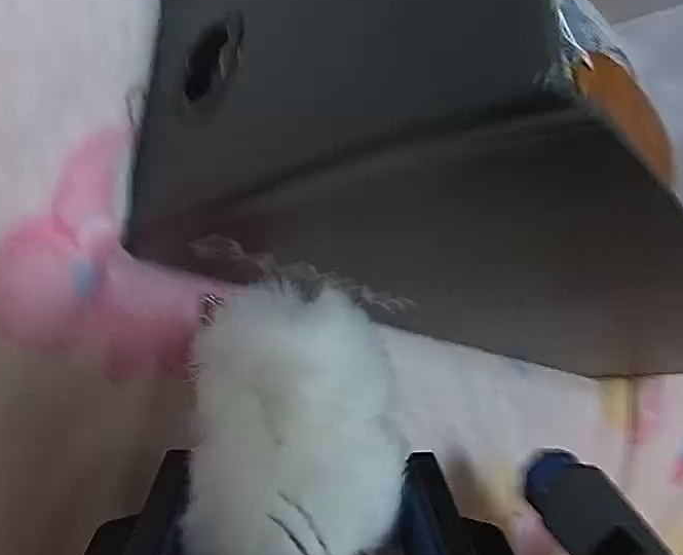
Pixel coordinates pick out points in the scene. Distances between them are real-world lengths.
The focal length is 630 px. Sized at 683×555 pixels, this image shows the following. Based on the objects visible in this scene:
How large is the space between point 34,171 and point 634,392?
322 millimetres

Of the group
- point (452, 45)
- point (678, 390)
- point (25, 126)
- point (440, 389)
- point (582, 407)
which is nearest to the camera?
point (452, 45)

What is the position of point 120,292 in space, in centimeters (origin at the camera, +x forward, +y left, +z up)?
(12.6, 4.6, -0.3)

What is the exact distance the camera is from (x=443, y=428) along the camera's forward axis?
0.200 meters

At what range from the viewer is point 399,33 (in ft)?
0.299

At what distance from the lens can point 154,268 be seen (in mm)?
133

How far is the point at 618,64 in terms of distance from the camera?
28.1 cm

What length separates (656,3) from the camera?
0.336 m

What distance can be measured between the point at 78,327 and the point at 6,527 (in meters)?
0.043

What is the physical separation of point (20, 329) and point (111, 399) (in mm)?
25

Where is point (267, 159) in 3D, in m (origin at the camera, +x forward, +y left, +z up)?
(0.104, 0.012, 0.020)

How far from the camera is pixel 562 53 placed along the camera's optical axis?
0.074 meters

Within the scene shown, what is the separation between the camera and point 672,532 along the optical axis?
1.118ft

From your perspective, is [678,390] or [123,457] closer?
[123,457]

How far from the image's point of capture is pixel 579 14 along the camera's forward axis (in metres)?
0.251

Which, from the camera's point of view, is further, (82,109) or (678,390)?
(678,390)

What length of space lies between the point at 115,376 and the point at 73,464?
0.020 metres

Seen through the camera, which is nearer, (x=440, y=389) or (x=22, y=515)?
(x=22, y=515)

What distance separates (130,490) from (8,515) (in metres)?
0.028

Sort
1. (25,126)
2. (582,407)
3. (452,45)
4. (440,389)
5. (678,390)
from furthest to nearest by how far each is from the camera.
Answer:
(678,390), (582,407), (440,389), (25,126), (452,45)

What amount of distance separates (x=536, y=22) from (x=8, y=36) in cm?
9.8

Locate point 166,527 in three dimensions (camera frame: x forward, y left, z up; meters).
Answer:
(0.092, 0.028, -0.040)

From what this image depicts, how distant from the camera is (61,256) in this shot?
0.115m
